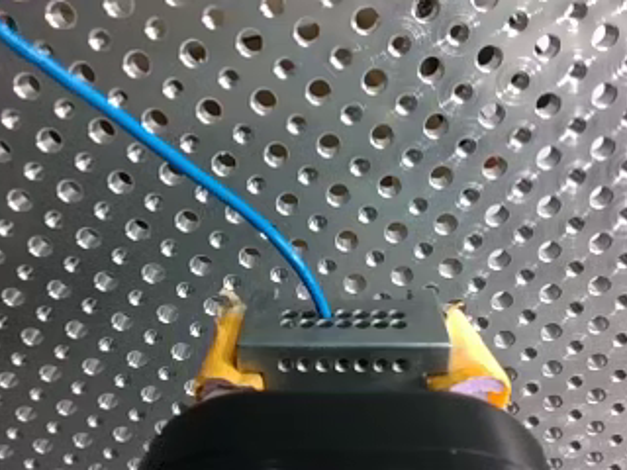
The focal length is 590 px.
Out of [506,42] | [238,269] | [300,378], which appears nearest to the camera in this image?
[300,378]

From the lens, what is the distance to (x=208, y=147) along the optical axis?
8.72 inches

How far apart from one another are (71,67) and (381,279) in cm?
14.0

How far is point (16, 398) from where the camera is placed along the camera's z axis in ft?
0.895

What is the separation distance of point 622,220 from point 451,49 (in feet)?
0.323

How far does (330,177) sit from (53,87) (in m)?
0.102

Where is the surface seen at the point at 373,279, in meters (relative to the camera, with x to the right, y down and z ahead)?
(0.025, 0.018, 0.244)

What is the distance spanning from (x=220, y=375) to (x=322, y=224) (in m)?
0.123

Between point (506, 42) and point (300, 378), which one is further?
point (506, 42)

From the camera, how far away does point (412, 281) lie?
9.61 inches

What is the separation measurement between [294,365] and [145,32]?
13.8 centimetres

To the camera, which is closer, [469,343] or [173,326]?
[469,343]

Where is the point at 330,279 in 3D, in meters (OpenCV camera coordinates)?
(0.007, 0.018, 0.244)

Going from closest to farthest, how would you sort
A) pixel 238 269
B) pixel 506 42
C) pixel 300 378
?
pixel 300 378
pixel 506 42
pixel 238 269

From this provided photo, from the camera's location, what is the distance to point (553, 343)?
0.256m

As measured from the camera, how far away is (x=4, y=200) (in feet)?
0.760

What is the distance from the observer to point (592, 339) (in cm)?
25.6

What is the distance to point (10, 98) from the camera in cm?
21.5

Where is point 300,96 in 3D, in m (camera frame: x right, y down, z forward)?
(-0.004, -0.049, 0.213)

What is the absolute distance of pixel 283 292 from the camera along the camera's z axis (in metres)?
0.247

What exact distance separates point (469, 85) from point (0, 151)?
176 millimetres

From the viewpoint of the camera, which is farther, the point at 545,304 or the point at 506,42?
the point at 545,304

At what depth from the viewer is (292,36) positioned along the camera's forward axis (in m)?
0.204
